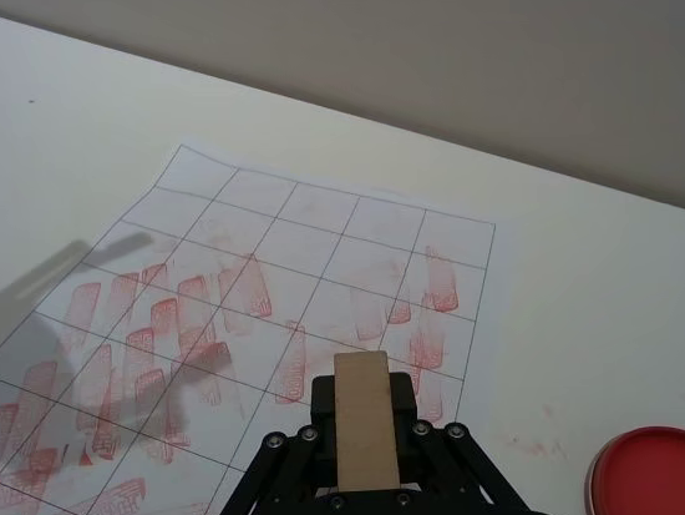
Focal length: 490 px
### the stamp at (363,422) or the point at (512,109) nearer to camera
The stamp at (363,422), I think.

### In this image, which is closer: the point at (512,202) or the point at (325,125)?
the point at (512,202)

### Please estimate how far the stamp at (363,422) lies from the point at (221,233).
About 15.5 cm apart.

### Hey, which is nearer the camera, the point at (221,233) or the point at (487,443)?
That would be the point at (487,443).

### Could you check if the point at (551,407) is closer to the camera than 35 cm?
yep

### Depth of the point at (663,81) from the viewer?
Estimated at 26.9 cm.

### Give an estimate of the distance between the point at (325,125) and the point at (663,81).
That's roughly 20.2 cm.

